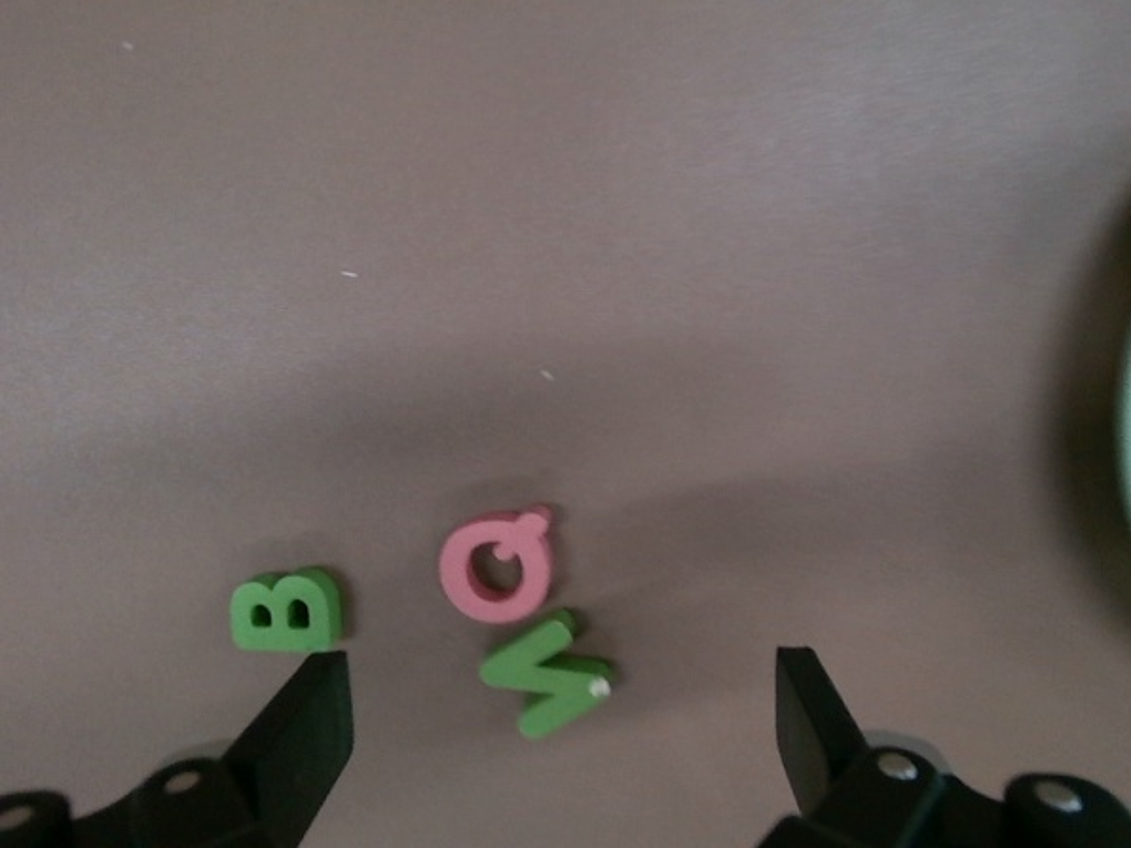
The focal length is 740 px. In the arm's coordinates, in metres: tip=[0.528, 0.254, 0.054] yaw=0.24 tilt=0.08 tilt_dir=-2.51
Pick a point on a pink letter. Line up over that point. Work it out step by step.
Pink letter: pixel (517, 534)
Spot straight below the gripper: (588, 565)
Gap right in the picture ≈ -0.020 m
Gap up in the picture ≈ 0.012 m
Picture right, in the arm's axes = (cos(yaw), sin(yaw)) = (cos(0.24), sin(0.24)) = (0.971, 0.238)
Picture up, in the arm's axes = (-sin(yaw), cos(yaw)) = (-0.238, 0.971)
Move = gap right × picture right + gap up × picture up = -0.020 × (0.971, 0.238) + 0.012 × (-0.238, 0.971) = (-0.022, 0.007) m
Target = tip + move = (0.528, 0.254) + (-0.022, 0.007) = (0.506, 0.261) m
Distance to move = √((-0.022)² + 0.007²) = 0.023 m
Already lined up (within 0.02 m)? 0.023 ≥ 0.02, so no
